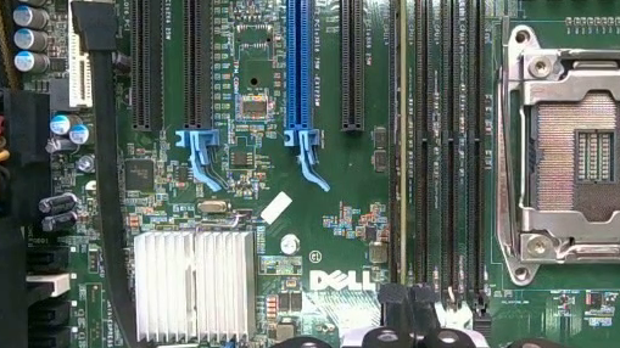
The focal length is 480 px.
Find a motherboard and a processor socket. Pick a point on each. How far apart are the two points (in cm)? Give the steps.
Motherboard: pixel (251, 49), depth: about 19.2 cm
Processor socket: pixel (595, 156), depth: about 18.8 cm
Difference in the image plane: about 14.3 cm
Depth difference = 19.2 - 18.8 = 0.4 cm
Total distance = sqrt(difference in the image plane^2 + depth difference^2) = sqrt(14.3^2 + 0.4^2) = 14.3 cm
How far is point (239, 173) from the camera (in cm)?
19.3
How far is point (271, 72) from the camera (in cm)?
19.2
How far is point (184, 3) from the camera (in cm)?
18.7
